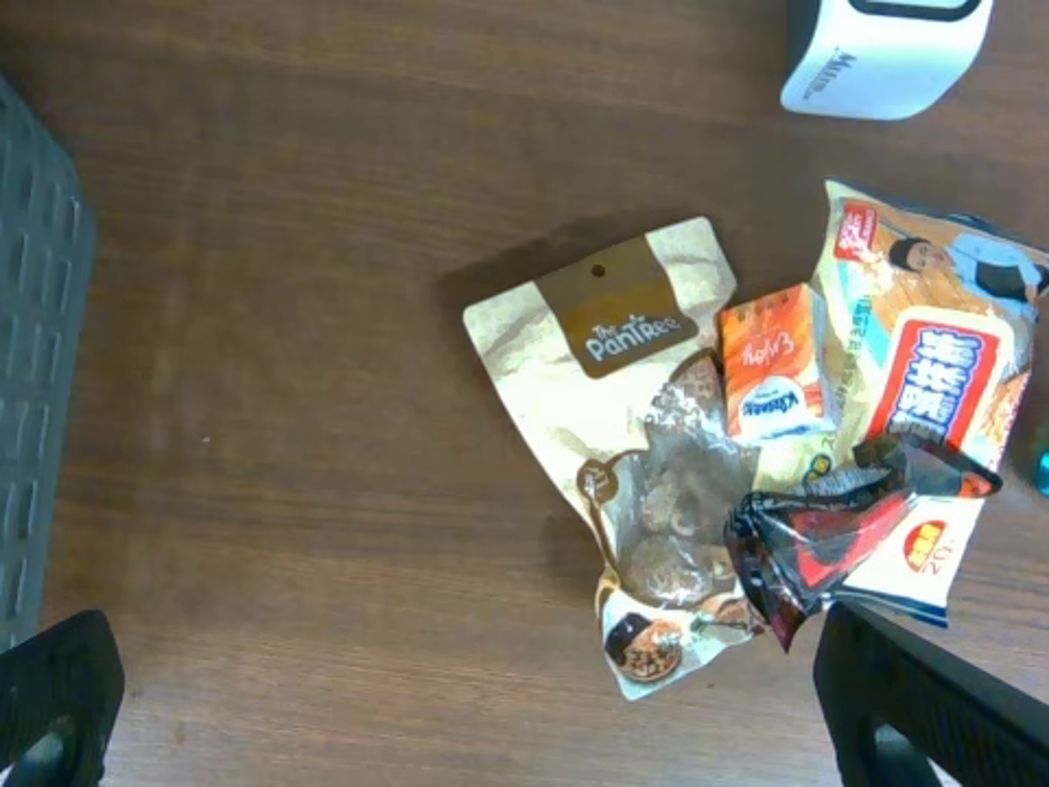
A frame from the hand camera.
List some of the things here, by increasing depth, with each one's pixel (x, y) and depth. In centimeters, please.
- orange snack packet: [776, 383]; 35.2 cm
- black red candy wrapper: [792, 551]; 35.4 cm
- peanut snack bag: [604, 363]; 36.5 cm
- white plastic device: [870, 60]; 37.6 cm

